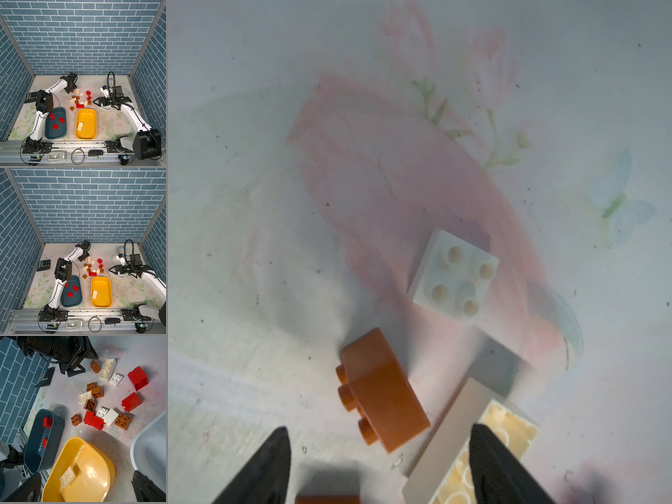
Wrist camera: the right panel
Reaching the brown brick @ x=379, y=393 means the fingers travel 1 mm to the right, 6 mm up and 13 mm forward.
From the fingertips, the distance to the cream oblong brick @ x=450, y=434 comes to 54 mm.
